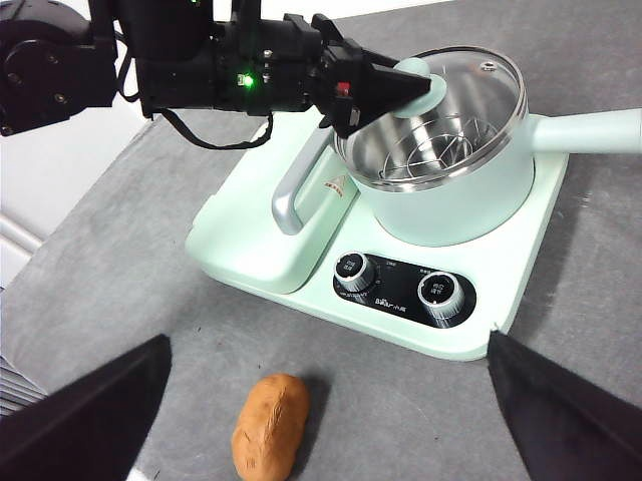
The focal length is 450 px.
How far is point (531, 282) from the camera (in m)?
0.406
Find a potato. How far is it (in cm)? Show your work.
Location: (270, 428)
Edge pixels: (237, 418), (302, 439)
Size in pixels = sqrt((302 - 237)^2 + (439 - 418)^2) = 68 px
True size: about 6.0 cm
Depth = focal length * true size / size in pixels = 450 * 6.0 / 68 = 39.7 cm
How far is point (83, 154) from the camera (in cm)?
148.2
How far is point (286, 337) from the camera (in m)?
0.484
